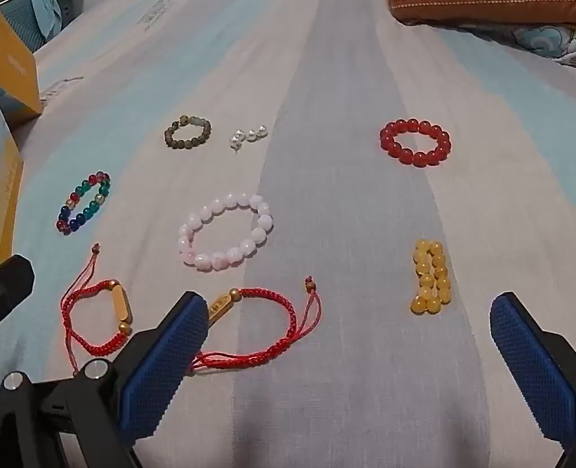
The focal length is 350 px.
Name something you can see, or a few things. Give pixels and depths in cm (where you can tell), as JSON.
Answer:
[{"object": "gold bar", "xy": [120, 302], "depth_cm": 22.2}, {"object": "pink bead bracelet", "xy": [228, 231]}]

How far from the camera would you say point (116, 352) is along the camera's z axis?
204 millimetres

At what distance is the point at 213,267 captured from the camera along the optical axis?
245 mm

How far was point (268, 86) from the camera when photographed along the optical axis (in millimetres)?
447

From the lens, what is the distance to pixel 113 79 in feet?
1.814

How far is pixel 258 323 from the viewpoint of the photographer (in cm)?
21.5

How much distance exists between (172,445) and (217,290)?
0.109m

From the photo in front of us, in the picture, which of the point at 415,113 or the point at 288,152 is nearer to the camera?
the point at 288,152

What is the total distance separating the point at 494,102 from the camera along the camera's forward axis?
15.18 inches

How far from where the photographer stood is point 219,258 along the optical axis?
0.245m

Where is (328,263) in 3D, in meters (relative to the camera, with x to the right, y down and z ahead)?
(0.028, 0.020, 0.242)

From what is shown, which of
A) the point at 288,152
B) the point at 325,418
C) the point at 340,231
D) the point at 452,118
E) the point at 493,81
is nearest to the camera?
the point at 325,418

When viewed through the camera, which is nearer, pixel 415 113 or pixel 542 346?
pixel 542 346

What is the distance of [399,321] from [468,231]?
0.327 feet

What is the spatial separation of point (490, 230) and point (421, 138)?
136 millimetres

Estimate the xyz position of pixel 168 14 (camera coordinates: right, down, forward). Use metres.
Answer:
(-0.400, -0.645, 0.867)

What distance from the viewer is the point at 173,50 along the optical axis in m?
0.641
